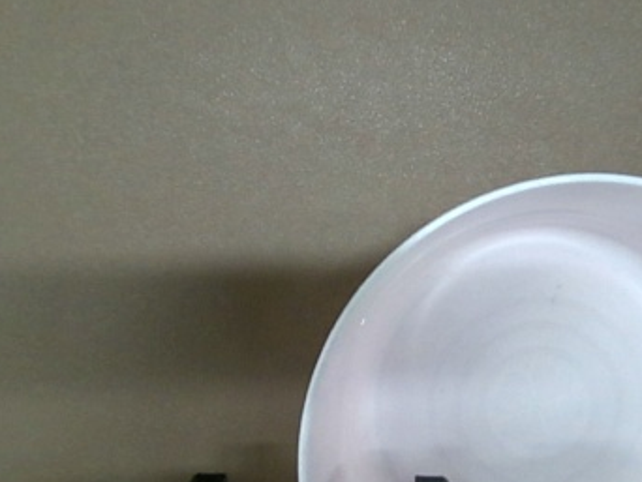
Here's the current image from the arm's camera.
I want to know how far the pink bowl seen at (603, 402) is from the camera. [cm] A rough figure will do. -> 19
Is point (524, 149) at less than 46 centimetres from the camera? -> yes
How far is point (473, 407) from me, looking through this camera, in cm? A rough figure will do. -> 19
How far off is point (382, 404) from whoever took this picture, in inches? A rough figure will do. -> 7
